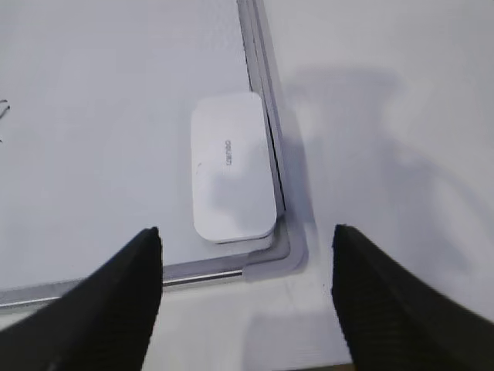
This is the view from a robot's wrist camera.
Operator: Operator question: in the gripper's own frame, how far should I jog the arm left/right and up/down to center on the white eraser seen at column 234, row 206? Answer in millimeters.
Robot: Left 5 millimeters, then down 57 millimeters
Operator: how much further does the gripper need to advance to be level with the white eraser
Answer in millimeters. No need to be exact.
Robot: Roughly 128 millimeters
